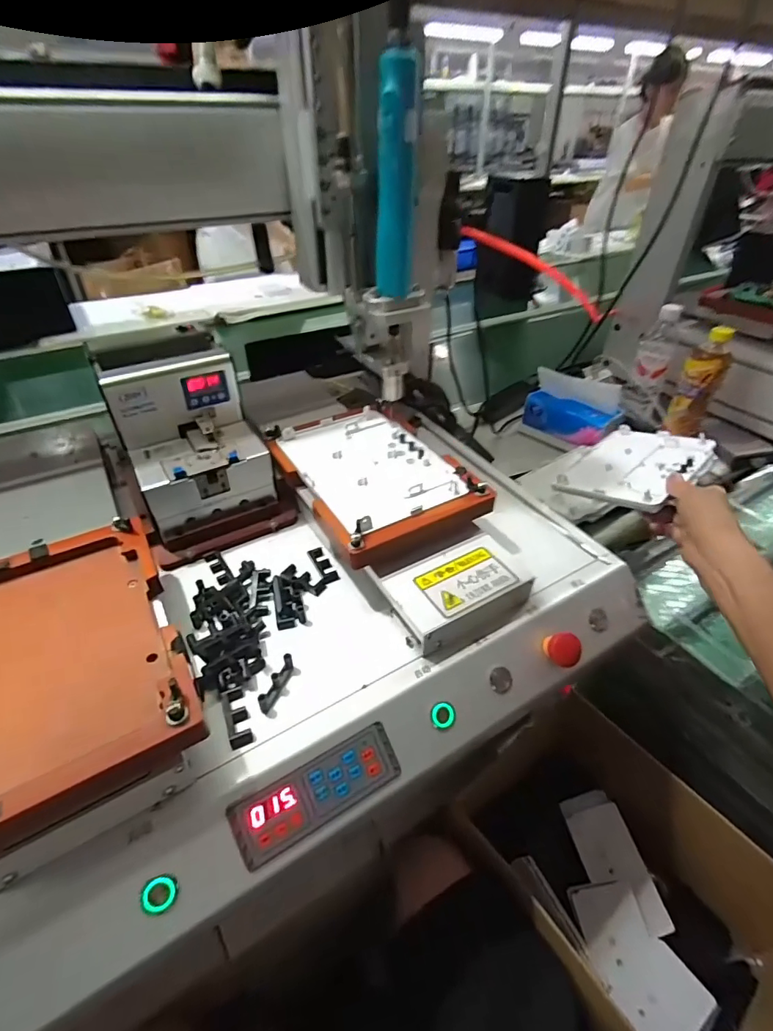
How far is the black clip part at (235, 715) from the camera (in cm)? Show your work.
Edges: (231, 689), (243, 748)
Physical size across the line of sight ≈ 4.4 cm
Size in the image = √((243 - 231)² + (748 - 689)²) = 60 px
Focal length ≈ 480 px
Depth = focal length × physical size / size in the image = 480 × 4.4 / 60 = 35.2 cm
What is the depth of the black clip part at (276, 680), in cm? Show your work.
Edges: (292, 658), (260, 711)
Physical size across the line of sight ≈ 4.8 cm
Size in the image = √((292 - 260)² + (711 - 658)²) = 62 px
Depth = focal length × physical size / size in the image = 480 × 4.8 / 62 = 37.2 cm
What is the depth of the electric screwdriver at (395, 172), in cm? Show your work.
Edges: (400, 46), (392, 299)
Physical size across the line of sight ≈ 21.4 cm
Size in the image = √((400 - 392)² + (299 - 46)²) = 253 px
Depth = focal length × physical size / size in the image = 480 × 21.4 / 253 = 40.6 cm
